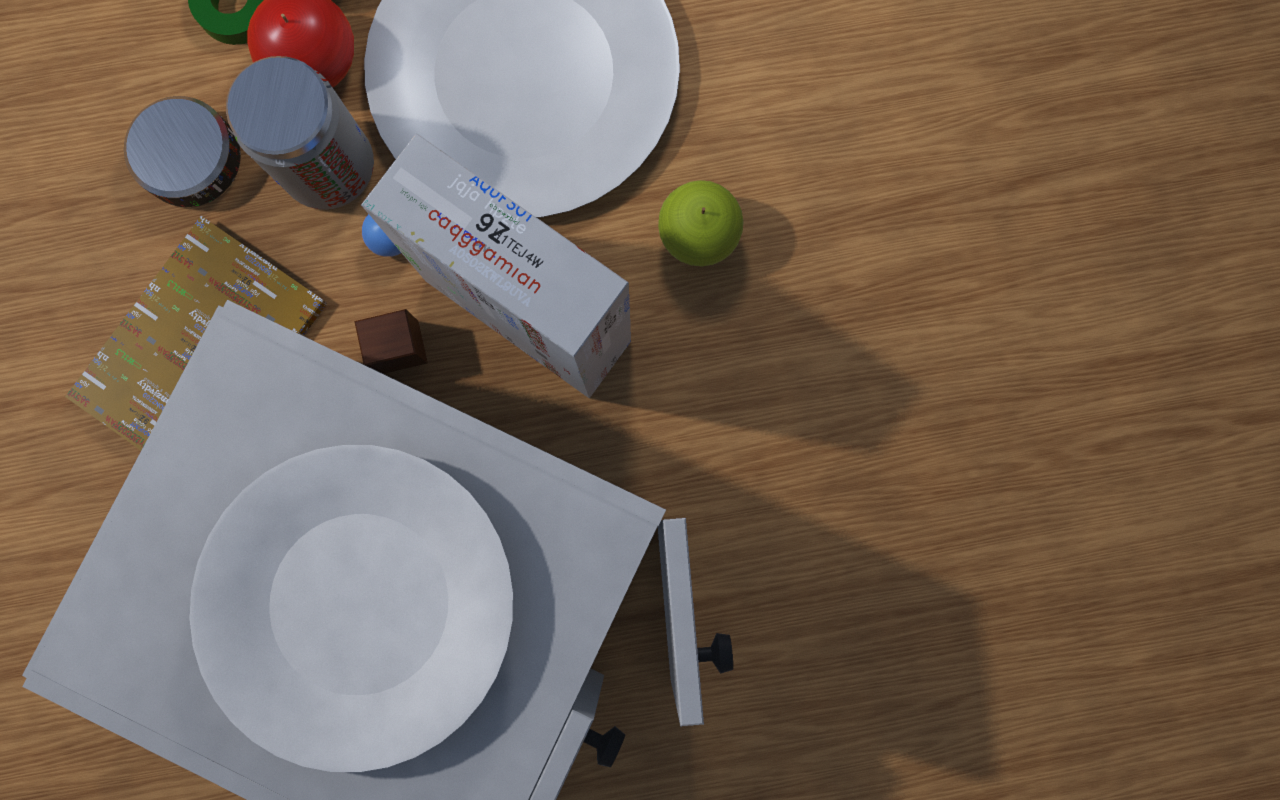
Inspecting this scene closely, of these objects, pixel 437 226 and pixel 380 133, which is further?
pixel 380 133

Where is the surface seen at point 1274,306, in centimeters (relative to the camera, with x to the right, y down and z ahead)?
(52.1, -7.7, 92.0)

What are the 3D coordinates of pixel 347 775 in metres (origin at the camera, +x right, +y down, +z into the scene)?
(-0.174, 0.223, 0.666)

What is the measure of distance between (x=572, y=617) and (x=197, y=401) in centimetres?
26.7

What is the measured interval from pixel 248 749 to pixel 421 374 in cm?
34.0

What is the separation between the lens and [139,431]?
89.4cm

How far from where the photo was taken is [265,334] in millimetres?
697

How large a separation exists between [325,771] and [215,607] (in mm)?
117

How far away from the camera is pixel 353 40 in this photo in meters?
0.91

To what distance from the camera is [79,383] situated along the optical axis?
89.8 centimetres

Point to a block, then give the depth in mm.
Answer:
(391, 341), 863 mm

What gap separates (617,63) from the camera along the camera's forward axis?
938mm

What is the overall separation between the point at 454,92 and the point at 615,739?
0.54m

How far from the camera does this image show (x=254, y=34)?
87.6 cm

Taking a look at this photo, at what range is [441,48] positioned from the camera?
3.088 feet

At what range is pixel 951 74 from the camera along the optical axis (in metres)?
0.94

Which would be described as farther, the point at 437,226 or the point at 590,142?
the point at 590,142
